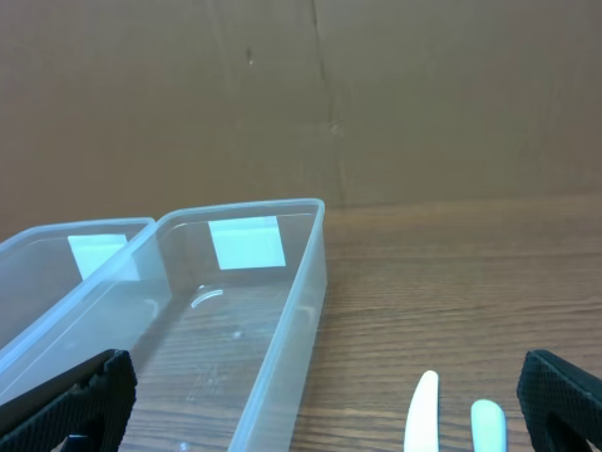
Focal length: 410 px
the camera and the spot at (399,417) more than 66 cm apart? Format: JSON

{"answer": false}

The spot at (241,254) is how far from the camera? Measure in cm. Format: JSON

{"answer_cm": 47.7}

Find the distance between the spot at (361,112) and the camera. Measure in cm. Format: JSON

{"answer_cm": 57.4}

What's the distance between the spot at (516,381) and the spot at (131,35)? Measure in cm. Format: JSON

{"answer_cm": 63.5}

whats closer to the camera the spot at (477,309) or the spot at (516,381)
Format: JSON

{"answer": "spot at (516,381)"}

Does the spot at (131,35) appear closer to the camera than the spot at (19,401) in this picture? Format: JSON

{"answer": false}

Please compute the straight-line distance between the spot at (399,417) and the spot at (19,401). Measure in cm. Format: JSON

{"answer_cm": 27.3}

